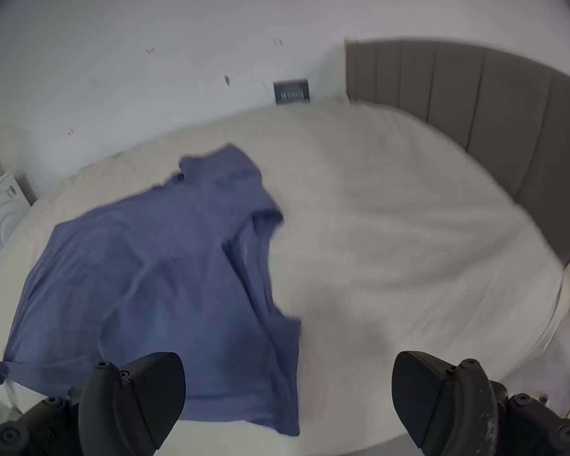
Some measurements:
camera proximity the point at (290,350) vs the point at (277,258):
the point at (290,350)
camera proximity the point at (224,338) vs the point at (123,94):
the point at (224,338)
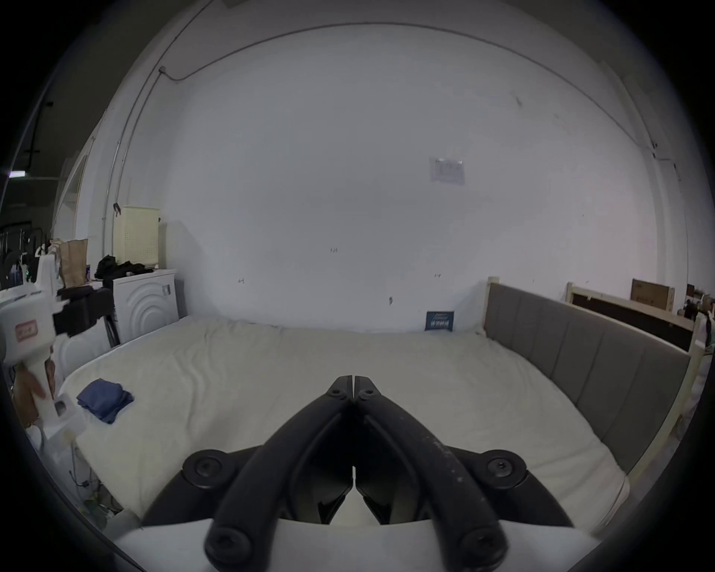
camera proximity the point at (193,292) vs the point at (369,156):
the point at (369,156)
